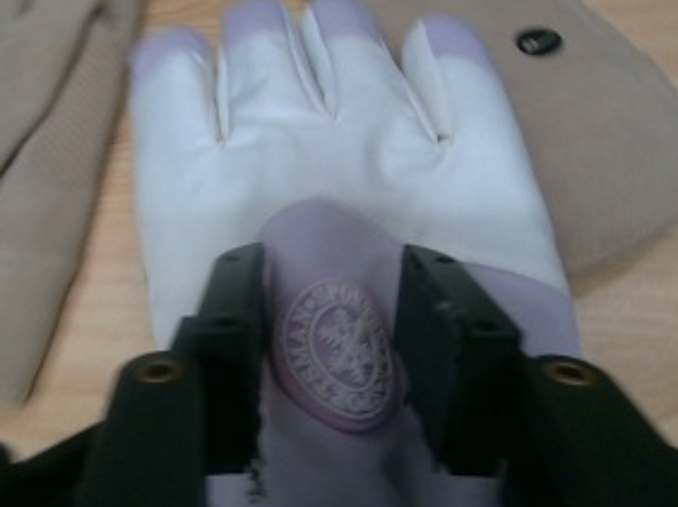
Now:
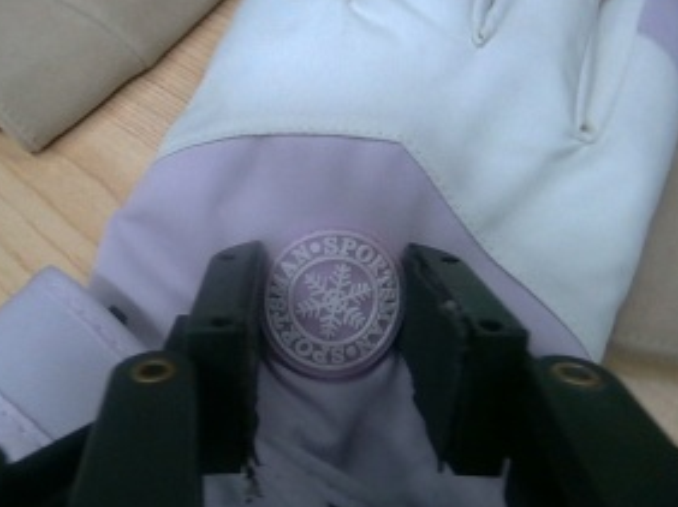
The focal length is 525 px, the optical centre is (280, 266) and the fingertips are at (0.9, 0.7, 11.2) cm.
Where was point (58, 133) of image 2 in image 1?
[34, 374]
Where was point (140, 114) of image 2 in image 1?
[92, 314]
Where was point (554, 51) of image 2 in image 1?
[387, 97]
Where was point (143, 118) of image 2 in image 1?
[97, 317]
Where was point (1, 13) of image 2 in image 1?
out of view
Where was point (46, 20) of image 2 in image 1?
out of view
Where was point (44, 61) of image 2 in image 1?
out of view
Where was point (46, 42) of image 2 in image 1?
out of view
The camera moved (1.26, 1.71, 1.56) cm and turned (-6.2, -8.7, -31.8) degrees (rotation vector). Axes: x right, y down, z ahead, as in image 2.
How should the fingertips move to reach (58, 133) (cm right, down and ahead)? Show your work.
Same point in image 1: (34, 374)
Lens distortion: small
With the camera's turn undone = (34, 374) rotated by (6.2, 8.7, 31.8) degrees = (119, 199)
Disparity in y = 199 − 133 = 66 px
Pixels from centre = 199 − 266 = -67 px
Depth = (focal length × move down − pixels from centre × move ahead) ÷ disparity = (525 × 1.71 − (-67) × 1.56) ÷ 66 = (897.75 − (-104.52)) ÷ 66 = 1002.27 ÷ 66 = 15.2 cm
Right of the camera = (x − centre x) × depth ÷ focal length = (58 − 280) × 15.2 ÷ 525 = -6.4 cm
Down from the camera = (y − centre y) × depth ÷ focal length = (133 − 266) × 15.2 ÷ 525 = -3.9 cm
From the fingertips = (right, down, depth) − fingertips = (-6.4, -3.9, 15.2) − (0.9, 0.7, 11.2) = (-7.3, -4.6, 4.0) cm
If I closed now, would that point be between the fingertips? no
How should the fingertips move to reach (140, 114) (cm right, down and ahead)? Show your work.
Same point in image 1: (92, 314)
Lens distortion: small
With the camera's turn undone = (92, 314) rotated by (6.2, 8.7, 31.8) degrees = (191, 178)
Disparity in y = 178 − 114 = 64 px
Pixels from centre = 178 − 266 = -88 px
Depth = (focal length × move down − pixels from centre × move ahead) ÷ disparity = (525 × 1.71 − (-88) × 1.56) ÷ 64 = (897.75 − (-137.28)) ÷ 64 = 1035.03 ÷ 64 = 16.2 cm
Right of the camera = (x − centre x) × depth ÷ focal length = (140 − 280) × 16.2 ÷ 525 = -4.3 cm
Down from the camera = (y − centre y) × depth ÷ focal length = (114 − 266) × 16.2 ÷ 525 = -4.7 cm
From the fingertips = (right, down, depth) − fingertips = (-4.3, -4.7, 16.2) − (0.9, 0.7, 11.2) = (-5.2, -5.4, 5.0) cm
If I closed now, would that point be between the fingertips? no
